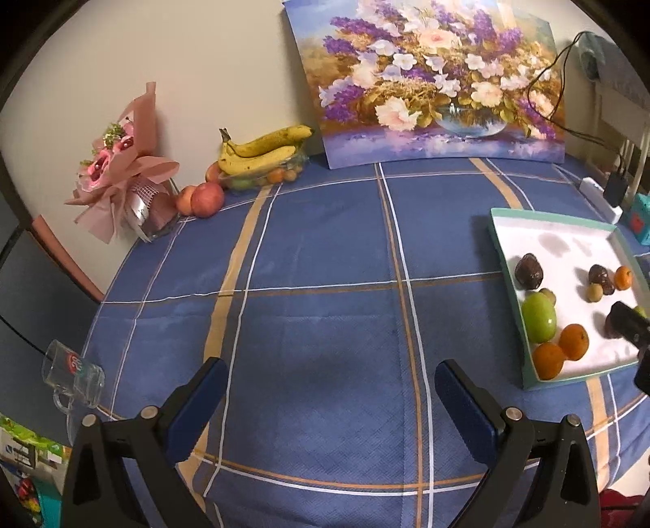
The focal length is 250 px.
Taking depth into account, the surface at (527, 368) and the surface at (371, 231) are 25 cm apart.
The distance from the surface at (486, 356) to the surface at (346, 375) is 14 cm.
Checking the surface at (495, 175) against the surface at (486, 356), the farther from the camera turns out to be the surface at (495, 175).
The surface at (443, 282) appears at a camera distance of 26 cm.
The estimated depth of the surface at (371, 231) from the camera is 33 cm.
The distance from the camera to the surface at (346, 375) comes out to 22 cm.
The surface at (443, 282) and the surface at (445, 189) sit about 19 cm from each other.
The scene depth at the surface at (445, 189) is 35 cm.
